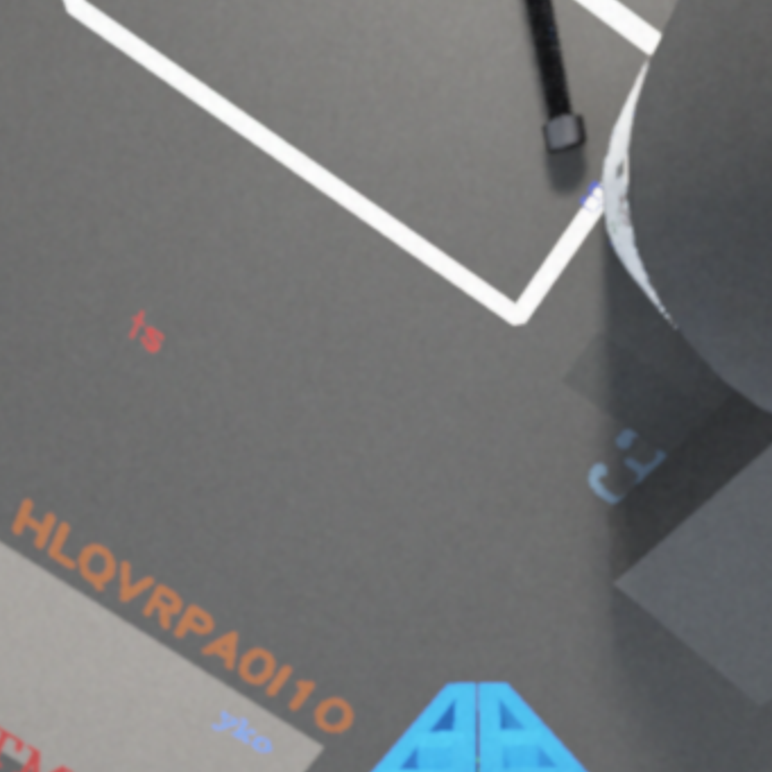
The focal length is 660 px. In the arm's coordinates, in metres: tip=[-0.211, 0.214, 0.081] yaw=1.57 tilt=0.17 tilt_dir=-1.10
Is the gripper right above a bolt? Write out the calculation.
Bolt: at (546, 46)
Spot straight below the gripper: (513, 533)
Error right in the picture ≈ 0.007 m
Error up in the picture ≈ 0.117 m
Picture right, in the arm's axes = (cos(yaw), sin(yaw)) = (cos(1.57), sin(1.57)) = (0.001, 1.000)
Picture up, in the arm's axes = (-sin(yaw), cos(yaw)) = (-1.000, 0.001)
Move = error right · picture right + error up · picture up = 0.007 · (0.001, 1.000) + 0.117 · (-1.000, 0.001) = (-0.117, 0.007) m
Goal = tip + move = (-0.211, 0.214) + (-0.117, 0.007) = (-0.328, 0.221) m
Length of the move = √((-0.117)² + 0.007²) = 0.117 m
Lined up (within 0.02 m)? 0.117 ≥ 0.02, so no
